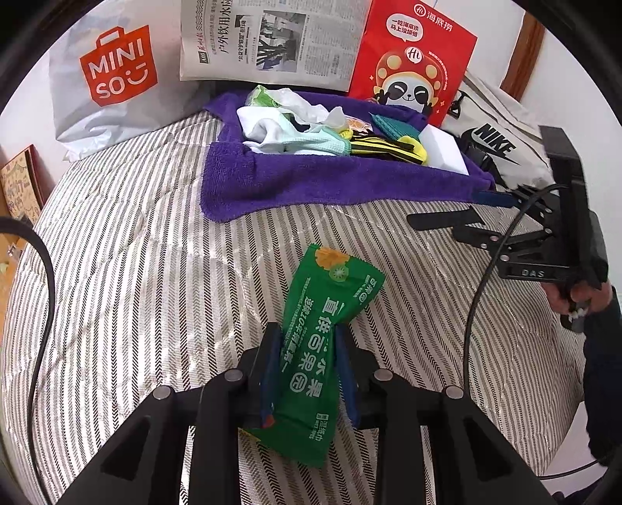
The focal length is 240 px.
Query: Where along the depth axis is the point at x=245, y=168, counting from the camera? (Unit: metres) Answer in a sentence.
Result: The camera is separated from the point at x=245, y=168 by 0.146m.
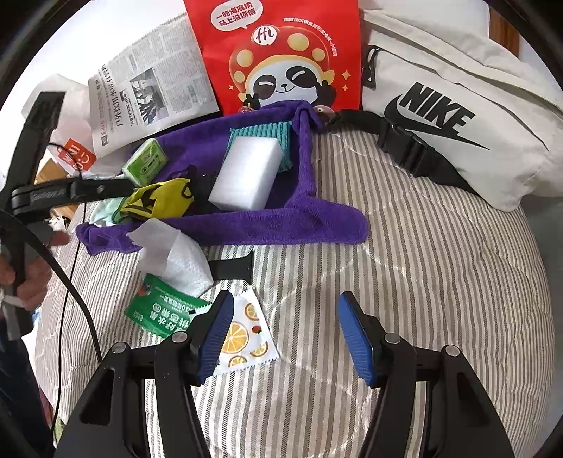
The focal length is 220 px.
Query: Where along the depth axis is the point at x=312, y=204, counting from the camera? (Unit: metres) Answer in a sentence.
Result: The camera is separated from the point at x=312, y=204 by 0.170m.
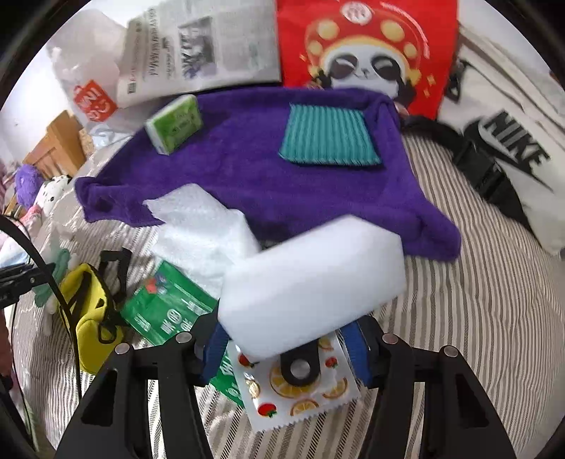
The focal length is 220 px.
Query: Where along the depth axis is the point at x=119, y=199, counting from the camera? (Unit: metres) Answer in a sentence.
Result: The camera is separated from the point at x=119, y=199 by 0.163m.
